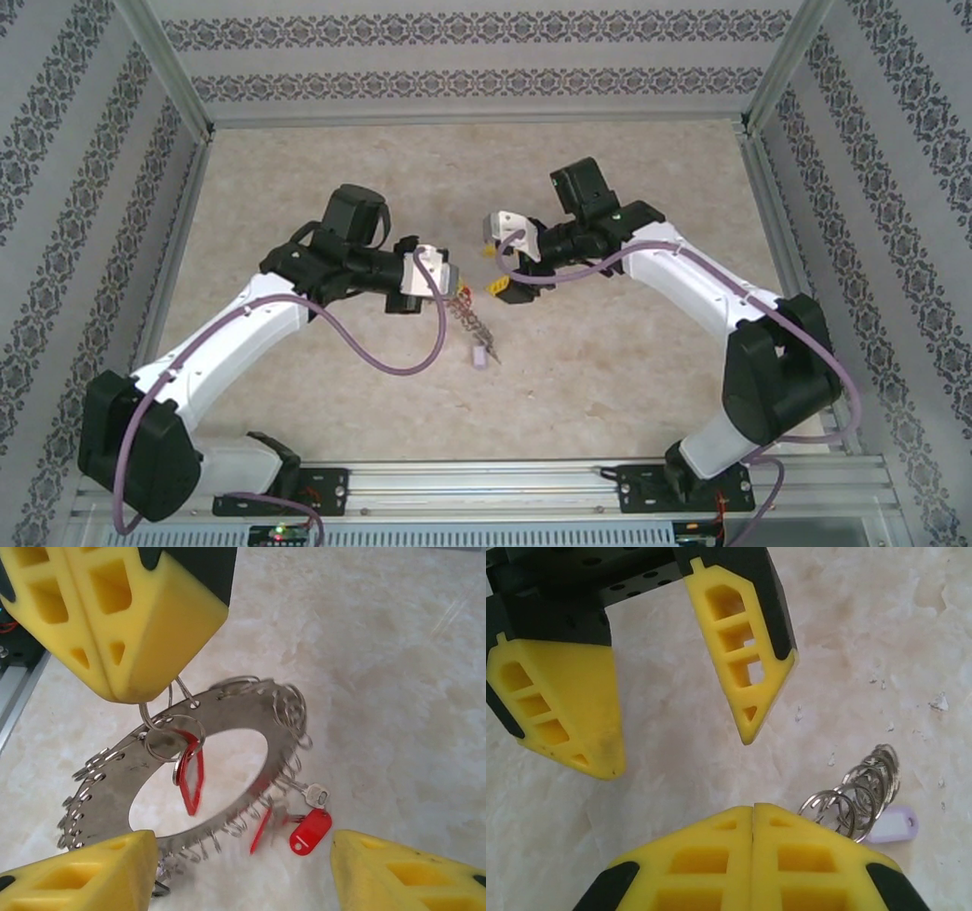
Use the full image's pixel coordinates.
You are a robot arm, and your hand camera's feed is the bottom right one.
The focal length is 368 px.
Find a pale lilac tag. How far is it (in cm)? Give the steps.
Position in the image: (893, 825)
Endpoints: (874, 825), (919, 821)
Apparent size = sqrt((919 - 874)**2 + (825 - 821)**2) = 45 px
True size ~ 3.1 cm
Depth = focal length * true size / apparent size = 368 * 3.1 / 45 = 25.4 cm
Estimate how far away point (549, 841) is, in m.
0.370
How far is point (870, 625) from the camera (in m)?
0.346
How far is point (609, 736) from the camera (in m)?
0.149
